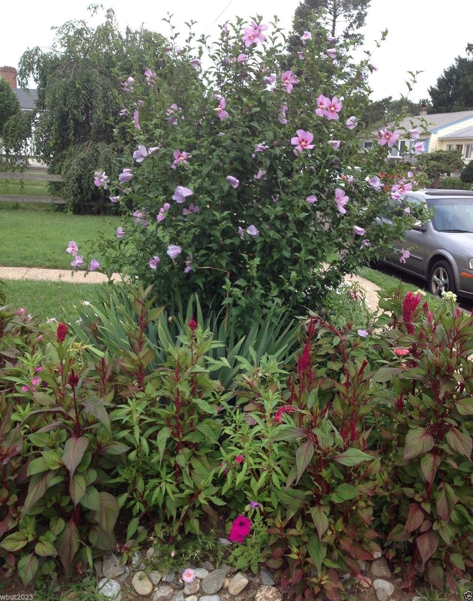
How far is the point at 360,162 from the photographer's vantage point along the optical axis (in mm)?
3463

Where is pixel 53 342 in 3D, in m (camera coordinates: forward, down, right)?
(2.69, 0.21, -0.92)

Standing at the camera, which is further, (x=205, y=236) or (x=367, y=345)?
(x=205, y=236)

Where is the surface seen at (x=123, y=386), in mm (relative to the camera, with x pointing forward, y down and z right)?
(2320, 374, -492)

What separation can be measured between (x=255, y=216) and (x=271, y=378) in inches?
47.2

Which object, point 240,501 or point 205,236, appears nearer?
point 240,501

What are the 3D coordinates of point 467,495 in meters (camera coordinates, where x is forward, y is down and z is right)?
(2.01, 0.74, 0.87)

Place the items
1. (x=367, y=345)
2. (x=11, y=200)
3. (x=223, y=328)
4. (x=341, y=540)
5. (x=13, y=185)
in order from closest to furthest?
(x=341, y=540)
(x=367, y=345)
(x=223, y=328)
(x=11, y=200)
(x=13, y=185)

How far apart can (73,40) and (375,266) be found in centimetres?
1079

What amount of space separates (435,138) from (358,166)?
44.4m

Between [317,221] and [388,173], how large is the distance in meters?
0.60

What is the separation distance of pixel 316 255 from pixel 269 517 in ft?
5.42

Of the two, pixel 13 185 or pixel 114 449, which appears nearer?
pixel 114 449

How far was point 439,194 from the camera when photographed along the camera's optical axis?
28.6 feet

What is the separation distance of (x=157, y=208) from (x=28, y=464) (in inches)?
70.2

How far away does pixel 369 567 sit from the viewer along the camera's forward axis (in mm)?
2189

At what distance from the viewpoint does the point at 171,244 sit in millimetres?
3137

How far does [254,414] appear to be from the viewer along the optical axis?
7.14 feet

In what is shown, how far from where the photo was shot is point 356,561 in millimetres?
1983

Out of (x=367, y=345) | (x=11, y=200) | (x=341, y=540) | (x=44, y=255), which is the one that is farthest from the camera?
(x=11, y=200)

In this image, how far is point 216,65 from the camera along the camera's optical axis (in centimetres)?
327

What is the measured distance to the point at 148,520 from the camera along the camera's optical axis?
7.68ft

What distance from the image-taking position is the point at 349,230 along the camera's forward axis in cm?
340
